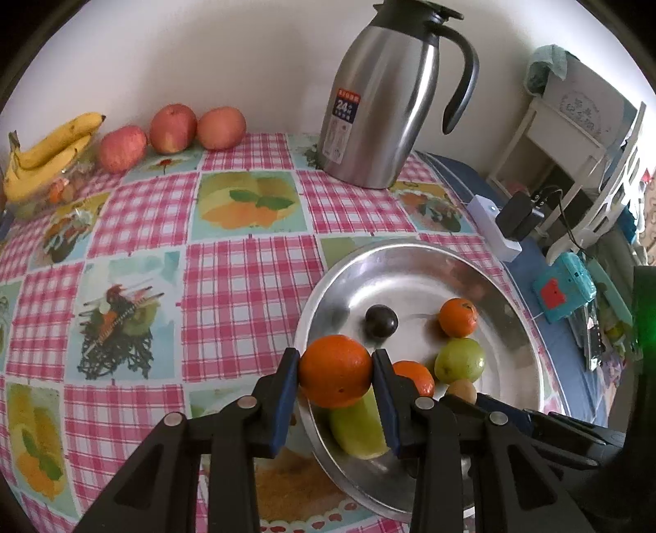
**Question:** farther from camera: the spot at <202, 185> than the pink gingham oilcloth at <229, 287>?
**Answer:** yes

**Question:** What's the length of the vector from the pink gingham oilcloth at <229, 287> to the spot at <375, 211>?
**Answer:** Approximately 18.5 centimetres.

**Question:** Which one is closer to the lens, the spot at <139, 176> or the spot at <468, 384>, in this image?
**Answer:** It looks like the spot at <468, 384> is nearer.

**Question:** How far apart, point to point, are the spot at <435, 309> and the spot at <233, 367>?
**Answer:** Straight line: 18.3 centimetres.

